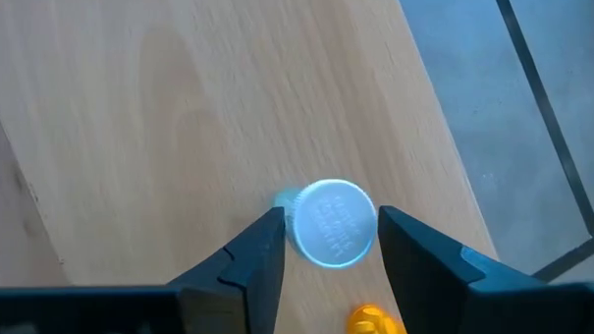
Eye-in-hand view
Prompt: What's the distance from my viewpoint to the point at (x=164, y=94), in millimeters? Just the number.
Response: 141

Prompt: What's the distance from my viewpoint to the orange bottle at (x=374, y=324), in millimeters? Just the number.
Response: 151

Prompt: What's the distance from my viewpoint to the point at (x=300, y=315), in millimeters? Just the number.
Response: 148

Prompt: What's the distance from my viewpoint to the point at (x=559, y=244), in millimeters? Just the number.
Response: 1409

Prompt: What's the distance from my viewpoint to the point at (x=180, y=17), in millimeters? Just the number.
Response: 144

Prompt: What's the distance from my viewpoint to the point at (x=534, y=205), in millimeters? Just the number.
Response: 1391

